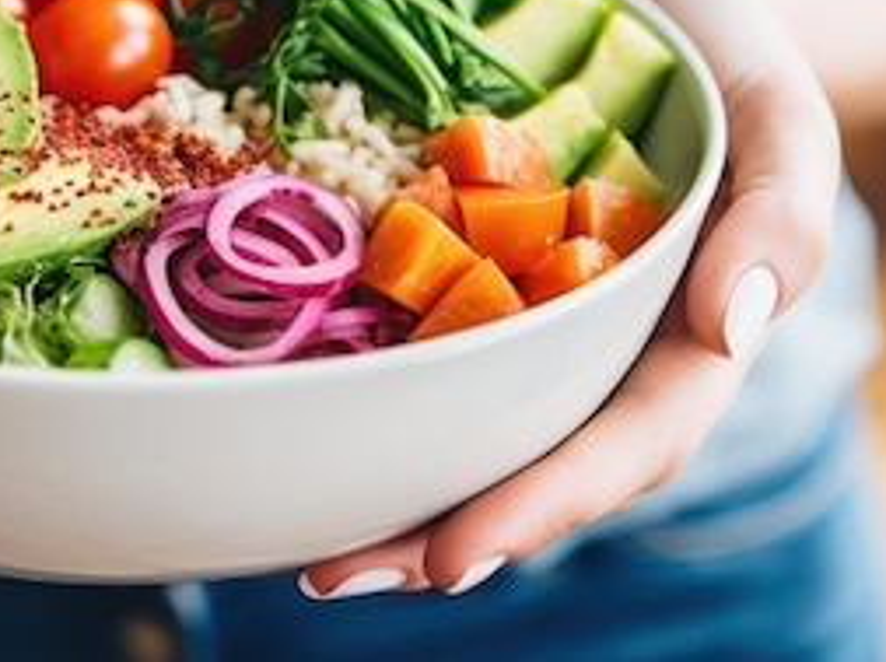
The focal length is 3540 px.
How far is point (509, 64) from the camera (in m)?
0.69
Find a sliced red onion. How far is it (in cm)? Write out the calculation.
Location: (250, 271)
Endpoints: (120, 278), (362, 260)
Span in pixels = √((362 − 120)² + (278 − 260)²) = 243 px
Physical span ≈ 4.3 cm
Depth = focal length × physical span / span in pixels = 3540 × 4.3 / 243 = 62.6 cm
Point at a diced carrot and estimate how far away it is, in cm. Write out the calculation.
Location: (488, 152)
Endpoints: (425, 141), (558, 180)
Span in pixels = √((558 − 425)² + (180 − 141)²) = 139 px
Physical span ≈ 2.6 cm
Depth = focal length × physical span / span in pixels = 3540 × 2.6 / 139 = 66.2 cm
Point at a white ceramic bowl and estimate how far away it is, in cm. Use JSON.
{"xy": [92, 422], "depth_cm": 59.0}
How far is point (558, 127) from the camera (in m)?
0.67
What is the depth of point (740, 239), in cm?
62.5
